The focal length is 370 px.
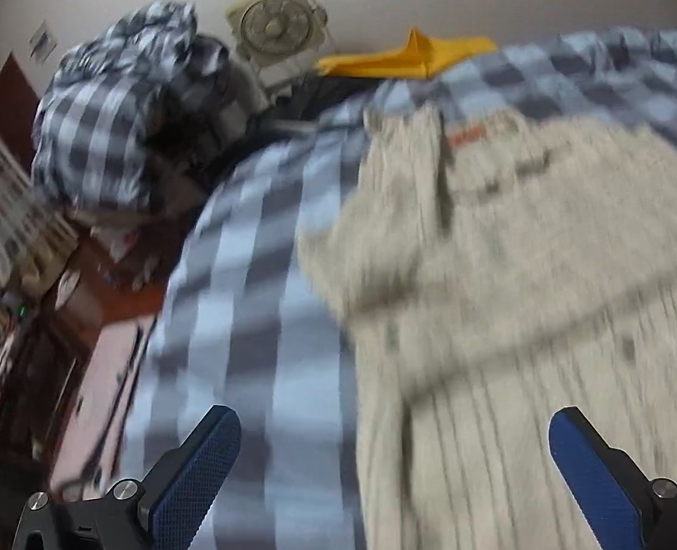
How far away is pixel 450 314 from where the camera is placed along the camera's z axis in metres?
0.32

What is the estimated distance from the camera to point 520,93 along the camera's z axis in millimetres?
526

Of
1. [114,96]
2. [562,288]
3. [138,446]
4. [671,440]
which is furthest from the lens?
[114,96]

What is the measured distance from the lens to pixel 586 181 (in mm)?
349

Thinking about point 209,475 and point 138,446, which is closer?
point 209,475

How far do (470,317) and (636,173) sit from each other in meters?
0.28

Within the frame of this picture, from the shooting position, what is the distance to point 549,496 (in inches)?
7.41

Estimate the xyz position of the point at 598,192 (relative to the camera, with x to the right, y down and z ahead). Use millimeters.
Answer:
(286, -100, 332)

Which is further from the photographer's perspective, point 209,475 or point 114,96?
point 114,96

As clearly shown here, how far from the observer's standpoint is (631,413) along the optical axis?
193 millimetres

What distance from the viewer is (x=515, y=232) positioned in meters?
0.35

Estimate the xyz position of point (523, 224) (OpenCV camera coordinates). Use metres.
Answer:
(0.191, -0.055, 0.348)

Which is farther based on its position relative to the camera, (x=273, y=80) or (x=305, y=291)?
(x=273, y=80)

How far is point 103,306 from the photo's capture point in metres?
1.84

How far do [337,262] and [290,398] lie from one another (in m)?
0.16

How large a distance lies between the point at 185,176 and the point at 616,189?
136.0 cm

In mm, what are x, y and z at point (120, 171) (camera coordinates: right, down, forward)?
(-739, -348, 1045)

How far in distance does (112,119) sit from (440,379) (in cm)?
123.0

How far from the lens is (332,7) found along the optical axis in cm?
143.3

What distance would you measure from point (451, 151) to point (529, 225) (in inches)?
7.40

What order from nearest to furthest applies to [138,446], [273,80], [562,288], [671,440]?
[671,440] → [562,288] → [138,446] → [273,80]

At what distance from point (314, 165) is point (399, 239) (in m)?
0.31

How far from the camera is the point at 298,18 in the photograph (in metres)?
1.33
